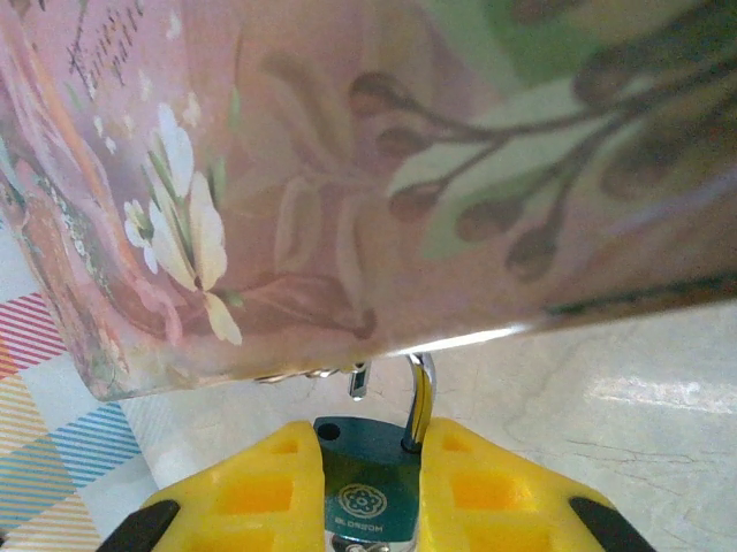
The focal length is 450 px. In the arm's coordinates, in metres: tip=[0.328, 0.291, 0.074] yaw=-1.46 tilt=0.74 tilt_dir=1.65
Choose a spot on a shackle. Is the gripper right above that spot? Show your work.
Shackle: pixel (422, 397)
Spot straight below the gripper: (510, 329)
Offset right in the picture ~ 0.010 m (measured in the arm's xy plane; from this camera angle, the point appears left of the landing spot)
Offset up in the picture ~ 0.016 m (measured in the arm's xy plane; from this camera angle, the point appears below the landing spot)
Picture right, in the arm's axes = (cos(yaw), sin(yaw)) = (cos(-1.46), sin(-1.46)) = (0.111, -0.994)
Picture up, in the arm's axes = (-sin(yaw), cos(yaw)) = (0.994, 0.111)
Move = offset right * picture right + offset up * picture up = 0.010 * (0.111, -0.994) + 0.016 * (0.994, 0.111) = (0.017, -0.008) m
Goal = tip + move = (0.328, 0.291) + (0.017, -0.008) = (0.345, 0.283) m
Distance to move = sqrt(0.017**2 + (-0.008)**2) = 0.019 m
Lined up (within 0.02 m)? 0.019 < 0.02, so yes
